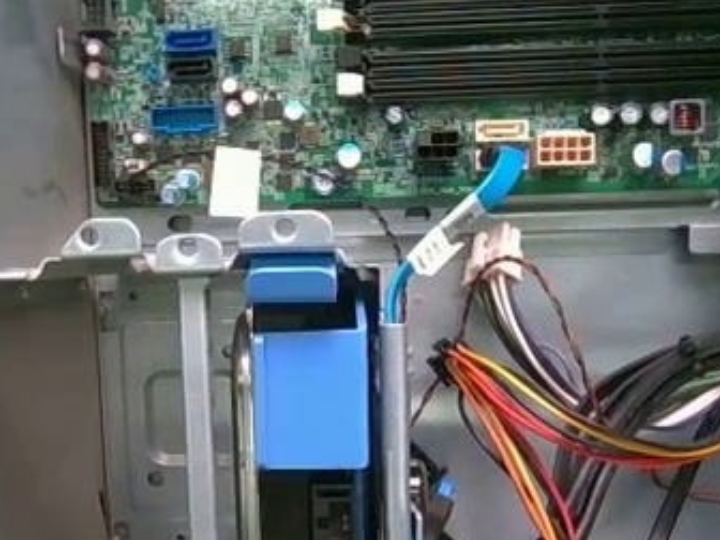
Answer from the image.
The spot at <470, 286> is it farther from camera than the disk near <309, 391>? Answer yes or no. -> yes
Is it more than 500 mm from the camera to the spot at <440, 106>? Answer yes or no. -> no
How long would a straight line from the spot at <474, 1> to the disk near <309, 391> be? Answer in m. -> around 0.181 m
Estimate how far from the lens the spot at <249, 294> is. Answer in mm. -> around 152 mm
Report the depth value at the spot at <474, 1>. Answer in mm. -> around 293 mm
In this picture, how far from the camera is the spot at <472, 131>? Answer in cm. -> around 29.6 cm
